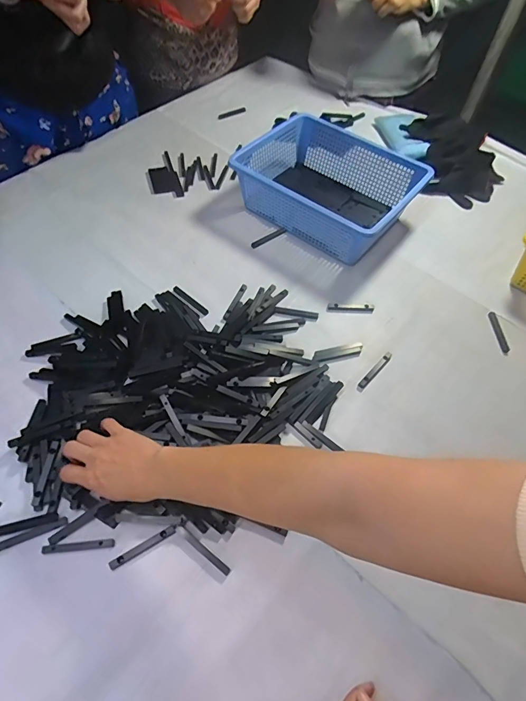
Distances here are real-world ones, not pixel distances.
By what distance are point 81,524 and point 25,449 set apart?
0.122 meters

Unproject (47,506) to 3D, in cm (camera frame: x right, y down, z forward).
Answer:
(-25.1, 18.2, 47.1)

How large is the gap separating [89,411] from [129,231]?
0.368 meters

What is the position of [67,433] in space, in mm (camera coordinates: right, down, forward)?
(-246, 104, 510)

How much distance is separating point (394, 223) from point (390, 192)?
0.074 m

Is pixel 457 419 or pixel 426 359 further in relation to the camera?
pixel 426 359

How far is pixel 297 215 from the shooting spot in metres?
0.711

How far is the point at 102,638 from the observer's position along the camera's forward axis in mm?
411

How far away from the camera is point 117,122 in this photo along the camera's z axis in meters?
0.895

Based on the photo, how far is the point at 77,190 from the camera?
802 millimetres

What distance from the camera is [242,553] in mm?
457

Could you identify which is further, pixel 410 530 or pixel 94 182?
pixel 94 182

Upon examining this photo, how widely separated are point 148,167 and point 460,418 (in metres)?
0.752

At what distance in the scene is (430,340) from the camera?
0.646 m

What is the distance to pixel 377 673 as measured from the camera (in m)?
0.407

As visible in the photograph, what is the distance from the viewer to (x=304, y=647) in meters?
0.418

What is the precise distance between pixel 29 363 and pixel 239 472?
0.396 meters

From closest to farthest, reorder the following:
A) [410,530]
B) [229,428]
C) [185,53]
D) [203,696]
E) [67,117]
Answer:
1. [410,530]
2. [203,696]
3. [229,428]
4. [67,117]
5. [185,53]

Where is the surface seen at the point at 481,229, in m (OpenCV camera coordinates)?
(0.473, -0.261, 0.877)

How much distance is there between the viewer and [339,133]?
79.1 centimetres

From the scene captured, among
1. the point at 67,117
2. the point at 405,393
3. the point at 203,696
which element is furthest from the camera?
the point at 67,117

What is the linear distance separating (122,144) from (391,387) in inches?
30.57

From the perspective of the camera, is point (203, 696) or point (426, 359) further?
point (426, 359)
